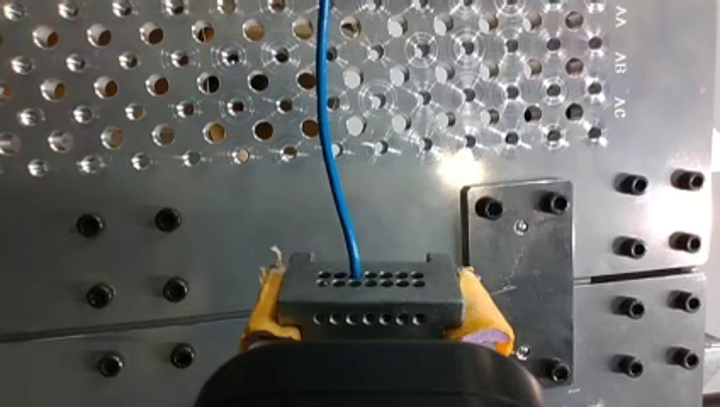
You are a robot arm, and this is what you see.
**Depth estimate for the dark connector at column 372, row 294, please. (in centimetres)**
10.8cm.

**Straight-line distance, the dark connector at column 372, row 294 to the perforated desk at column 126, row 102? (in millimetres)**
153mm.

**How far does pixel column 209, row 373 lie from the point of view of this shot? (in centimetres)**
22.8cm.

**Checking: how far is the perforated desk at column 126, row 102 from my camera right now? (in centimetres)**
20.7cm.

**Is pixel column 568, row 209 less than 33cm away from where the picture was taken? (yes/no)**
Yes.

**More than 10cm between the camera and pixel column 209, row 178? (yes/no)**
Yes.

